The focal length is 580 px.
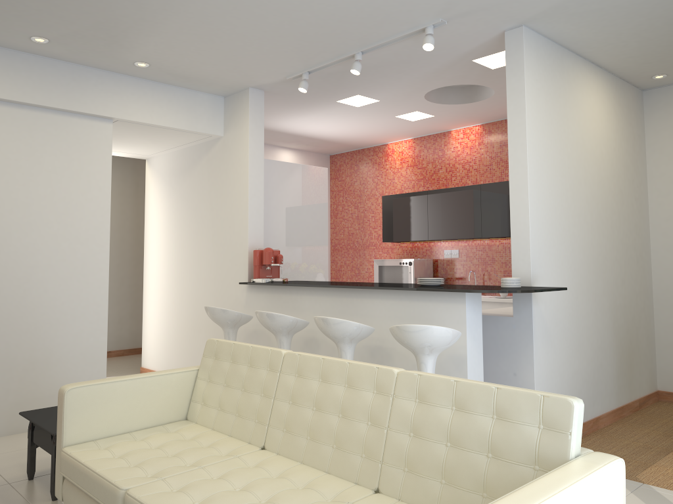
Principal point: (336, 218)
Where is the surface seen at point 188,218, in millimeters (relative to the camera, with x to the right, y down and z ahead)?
(-1700, 13, 6702)

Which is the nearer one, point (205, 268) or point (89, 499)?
point (89, 499)

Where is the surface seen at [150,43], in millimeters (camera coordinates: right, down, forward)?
(-1520, -1427, 4763)

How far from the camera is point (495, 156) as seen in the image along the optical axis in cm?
736

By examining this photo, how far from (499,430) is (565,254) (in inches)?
114

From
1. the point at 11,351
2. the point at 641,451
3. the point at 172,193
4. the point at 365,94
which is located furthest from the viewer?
the point at 172,193

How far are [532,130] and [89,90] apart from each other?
3869 millimetres

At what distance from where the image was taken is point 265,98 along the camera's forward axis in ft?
20.9

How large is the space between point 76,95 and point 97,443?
3293mm

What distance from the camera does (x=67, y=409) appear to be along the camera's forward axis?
121 inches

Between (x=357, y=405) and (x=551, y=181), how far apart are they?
278cm

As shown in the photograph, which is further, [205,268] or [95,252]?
[205,268]

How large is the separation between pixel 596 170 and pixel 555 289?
1.74 metres

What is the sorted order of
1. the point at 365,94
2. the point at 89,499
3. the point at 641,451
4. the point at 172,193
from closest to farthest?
1. the point at 89,499
2. the point at 641,451
3. the point at 365,94
4. the point at 172,193

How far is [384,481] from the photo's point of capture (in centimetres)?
237

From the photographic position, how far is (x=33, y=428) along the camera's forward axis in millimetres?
3784

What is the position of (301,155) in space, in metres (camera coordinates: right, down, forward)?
(-0.55, -0.99, 9.22)

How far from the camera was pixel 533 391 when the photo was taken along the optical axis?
2.07 metres

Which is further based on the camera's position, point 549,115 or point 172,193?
point 172,193

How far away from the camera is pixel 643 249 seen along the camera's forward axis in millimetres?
5836

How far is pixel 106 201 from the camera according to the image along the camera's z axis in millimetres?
5424

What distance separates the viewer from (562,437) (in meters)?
1.94

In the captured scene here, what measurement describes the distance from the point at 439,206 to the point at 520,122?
10.4ft
